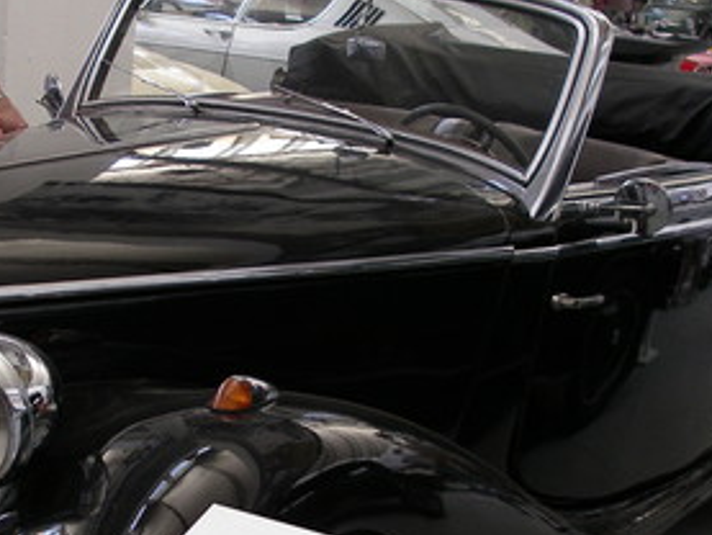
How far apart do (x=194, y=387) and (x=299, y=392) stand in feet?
0.88

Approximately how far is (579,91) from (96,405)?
1.46 m

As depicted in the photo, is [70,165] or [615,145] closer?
[70,165]

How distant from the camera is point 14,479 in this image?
230 centimetres

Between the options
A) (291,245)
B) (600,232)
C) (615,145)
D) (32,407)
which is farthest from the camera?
(615,145)

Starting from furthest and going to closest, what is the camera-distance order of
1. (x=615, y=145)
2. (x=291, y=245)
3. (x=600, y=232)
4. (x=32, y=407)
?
1. (x=615, y=145)
2. (x=600, y=232)
3. (x=291, y=245)
4. (x=32, y=407)

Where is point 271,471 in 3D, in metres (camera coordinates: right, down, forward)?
(-0.13, 0.31, 2.33)

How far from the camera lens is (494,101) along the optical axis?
3.60m

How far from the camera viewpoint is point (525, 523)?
298 cm

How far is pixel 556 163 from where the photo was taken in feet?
11.2

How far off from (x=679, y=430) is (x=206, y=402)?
1916 millimetres

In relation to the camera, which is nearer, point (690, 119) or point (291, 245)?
point (291, 245)

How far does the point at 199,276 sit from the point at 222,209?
0.20 meters

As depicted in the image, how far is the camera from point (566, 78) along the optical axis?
138 inches

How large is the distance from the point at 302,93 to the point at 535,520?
1.24 meters

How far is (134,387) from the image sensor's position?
104 inches

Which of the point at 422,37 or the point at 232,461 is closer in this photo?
the point at 232,461

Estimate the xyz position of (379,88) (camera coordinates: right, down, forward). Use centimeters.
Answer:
(5, -42, 370)

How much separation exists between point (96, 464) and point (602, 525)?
1.63 m

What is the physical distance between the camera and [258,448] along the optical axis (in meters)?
2.38

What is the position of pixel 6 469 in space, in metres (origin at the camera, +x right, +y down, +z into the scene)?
(-0.53, 0.30, 2.26)

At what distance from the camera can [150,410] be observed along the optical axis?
2.50 m

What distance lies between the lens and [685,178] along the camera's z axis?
4.16m
